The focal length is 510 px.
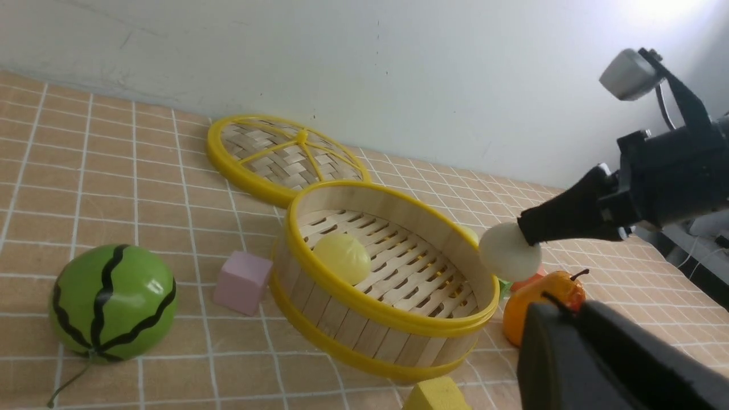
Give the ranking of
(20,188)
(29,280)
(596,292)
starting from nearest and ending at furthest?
(29,280)
(20,188)
(596,292)

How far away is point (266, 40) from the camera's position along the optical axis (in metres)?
0.710

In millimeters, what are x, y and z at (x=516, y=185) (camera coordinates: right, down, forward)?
(295, -52, 1018)

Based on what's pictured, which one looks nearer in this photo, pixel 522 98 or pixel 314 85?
pixel 314 85

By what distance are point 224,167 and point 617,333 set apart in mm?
556

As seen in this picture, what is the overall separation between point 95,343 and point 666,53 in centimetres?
108.4

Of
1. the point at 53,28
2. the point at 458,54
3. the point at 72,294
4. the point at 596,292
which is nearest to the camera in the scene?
the point at 72,294

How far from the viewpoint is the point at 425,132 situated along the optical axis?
2.951ft

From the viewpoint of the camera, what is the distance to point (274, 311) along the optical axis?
449mm

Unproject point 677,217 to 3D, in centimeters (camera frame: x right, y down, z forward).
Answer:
(19.9, 0.4, 33.1)

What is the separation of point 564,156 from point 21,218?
948mm

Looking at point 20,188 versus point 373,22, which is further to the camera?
point 373,22

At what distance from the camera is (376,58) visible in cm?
78.5

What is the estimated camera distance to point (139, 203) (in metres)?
0.505

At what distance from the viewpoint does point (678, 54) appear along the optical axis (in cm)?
101.4

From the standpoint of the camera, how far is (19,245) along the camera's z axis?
0.401 m

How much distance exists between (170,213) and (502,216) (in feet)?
1.753

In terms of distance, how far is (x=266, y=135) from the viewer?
0.680 meters

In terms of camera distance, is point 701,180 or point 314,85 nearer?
point 701,180

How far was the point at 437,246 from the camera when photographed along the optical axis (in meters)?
0.594

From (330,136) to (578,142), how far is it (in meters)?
0.541

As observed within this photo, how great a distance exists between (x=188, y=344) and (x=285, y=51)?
47.4 centimetres

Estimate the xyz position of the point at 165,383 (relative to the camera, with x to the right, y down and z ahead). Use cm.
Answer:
(-13.6, 11.6, 34.7)
